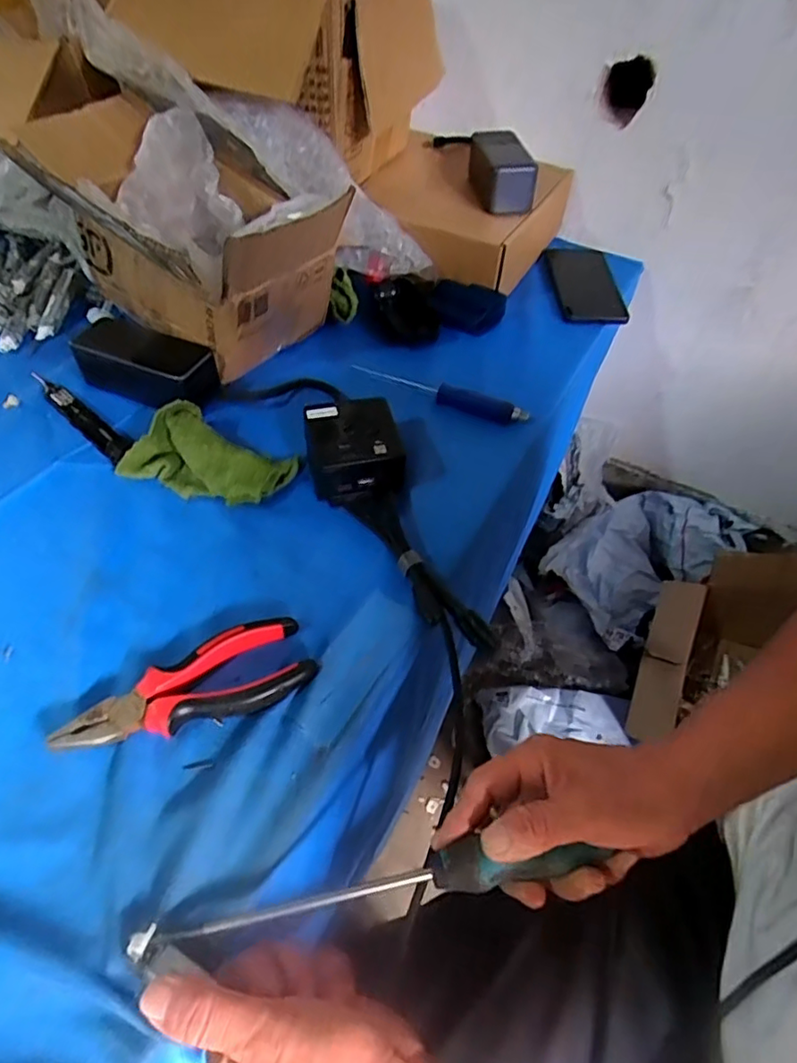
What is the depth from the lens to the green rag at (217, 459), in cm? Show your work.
Edges: (154, 415), (289, 485)
Real span parallel to the image plane ≈ 13.0 cm
Span in the image = √((289 - 154)² + (485 - 415)²) = 152 px
Focal length ≈ 580 px
Depth = focal length · real span / span in the image = 580 · 13.0 / 152 = 49.6 cm
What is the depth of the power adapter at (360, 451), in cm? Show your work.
Edges: (344, 398), (344, 505)
Real span parallel to the image plane ≈ 9.1 cm
Span in the image = 505 - 398 = 107 px
Depth = focal length · real span / span in the image = 580 · 9.1 / 107 = 49.3 cm
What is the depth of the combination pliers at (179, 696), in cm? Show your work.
Edges: (49, 748), (297, 623)
Real span parallel to the image plane ≈ 17.7 cm
Span in the image = √((297 - 49)² + (748 - 623)²) = 278 px
Depth = focal length · real span / span in the image = 580 · 17.7 / 278 = 36.9 cm
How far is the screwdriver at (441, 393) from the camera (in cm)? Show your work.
Edges: (350, 366), (528, 420)
Real span parallel to the image plane ≈ 18.2 cm
Span in the image = √((528 - 350)² + (420 - 366)²) = 186 px
Depth = focal length · real span / span in the image = 580 · 18.2 / 186 = 56.8 cm
